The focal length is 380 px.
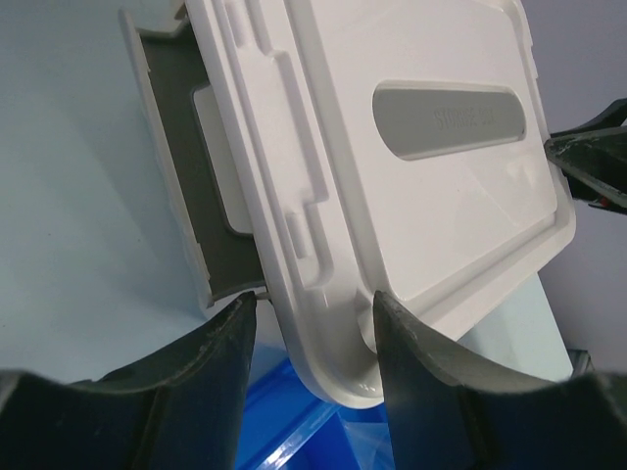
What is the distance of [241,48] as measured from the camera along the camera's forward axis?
4.88 inches

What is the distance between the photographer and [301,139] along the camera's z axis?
0.445 feet

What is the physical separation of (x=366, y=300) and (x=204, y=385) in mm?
74

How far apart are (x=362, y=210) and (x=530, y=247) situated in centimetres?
15.5

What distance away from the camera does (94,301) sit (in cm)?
21.7

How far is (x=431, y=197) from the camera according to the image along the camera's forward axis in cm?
18.4

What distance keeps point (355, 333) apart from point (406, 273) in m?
0.041

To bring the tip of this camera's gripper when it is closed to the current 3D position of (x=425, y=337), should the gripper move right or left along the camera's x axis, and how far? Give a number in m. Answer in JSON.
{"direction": "right", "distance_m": 0.028}

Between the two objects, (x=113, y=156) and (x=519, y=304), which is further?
(x=519, y=304)

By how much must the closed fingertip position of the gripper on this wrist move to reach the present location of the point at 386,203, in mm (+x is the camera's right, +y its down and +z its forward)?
(31, -32, 11)

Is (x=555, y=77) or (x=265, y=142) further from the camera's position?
(x=555, y=77)

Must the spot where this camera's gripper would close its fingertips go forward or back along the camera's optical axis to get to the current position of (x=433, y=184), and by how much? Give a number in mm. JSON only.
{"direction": "forward", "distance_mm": 37}

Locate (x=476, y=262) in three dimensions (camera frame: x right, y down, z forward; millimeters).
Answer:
(86, 13, 205)

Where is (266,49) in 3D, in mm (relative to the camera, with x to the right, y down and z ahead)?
(-17, -64, 130)

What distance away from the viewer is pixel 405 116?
18.0cm

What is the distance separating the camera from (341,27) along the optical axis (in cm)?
15.7

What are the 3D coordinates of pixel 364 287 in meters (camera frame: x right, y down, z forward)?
(0.018, 0.018, 0.144)

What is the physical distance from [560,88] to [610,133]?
332 mm

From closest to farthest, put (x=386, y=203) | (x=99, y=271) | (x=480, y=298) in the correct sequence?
1. (x=386, y=203)
2. (x=480, y=298)
3. (x=99, y=271)

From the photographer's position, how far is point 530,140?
0.904ft

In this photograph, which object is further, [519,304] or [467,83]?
[519,304]

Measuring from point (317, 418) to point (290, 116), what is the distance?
15.5 cm

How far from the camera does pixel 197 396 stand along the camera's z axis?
79 mm

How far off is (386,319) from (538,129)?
0.815 ft

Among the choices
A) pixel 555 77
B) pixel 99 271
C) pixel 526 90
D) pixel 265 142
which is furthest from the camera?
pixel 555 77

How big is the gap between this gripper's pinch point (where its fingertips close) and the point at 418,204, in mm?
65

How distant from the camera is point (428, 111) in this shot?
19.4cm
